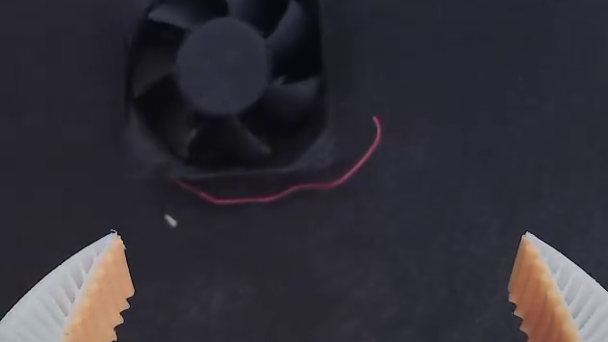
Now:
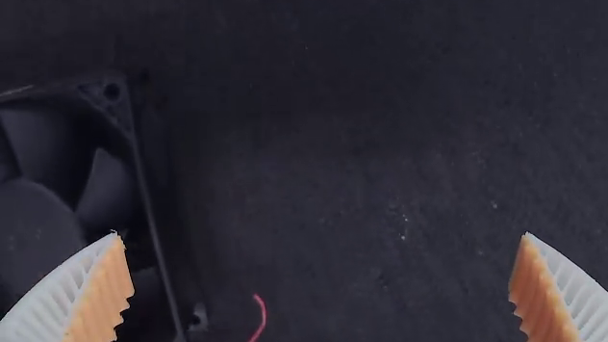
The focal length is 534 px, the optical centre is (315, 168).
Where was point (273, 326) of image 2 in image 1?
[377, 161]
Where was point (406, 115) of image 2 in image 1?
[466, 20]
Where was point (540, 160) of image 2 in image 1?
[548, 59]
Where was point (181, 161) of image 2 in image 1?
[326, 35]
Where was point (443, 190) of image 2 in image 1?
[490, 70]
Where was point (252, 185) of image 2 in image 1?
[372, 54]
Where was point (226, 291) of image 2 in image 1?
[346, 130]
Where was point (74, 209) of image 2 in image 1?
[264, 38]
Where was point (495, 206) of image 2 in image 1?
[523, 85]
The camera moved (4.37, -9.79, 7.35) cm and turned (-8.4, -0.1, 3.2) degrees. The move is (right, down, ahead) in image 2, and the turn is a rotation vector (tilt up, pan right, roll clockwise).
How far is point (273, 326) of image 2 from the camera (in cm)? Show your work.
Same point in image 1: (377, 161)
Lens distortion: too large to triangulate
Depth by eye ~ 17.9 cm
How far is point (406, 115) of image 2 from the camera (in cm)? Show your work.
Same point in image 1: (466, 20)
Lens distortion: too large to triangulate
Depth by eye ~ 16.2 cm
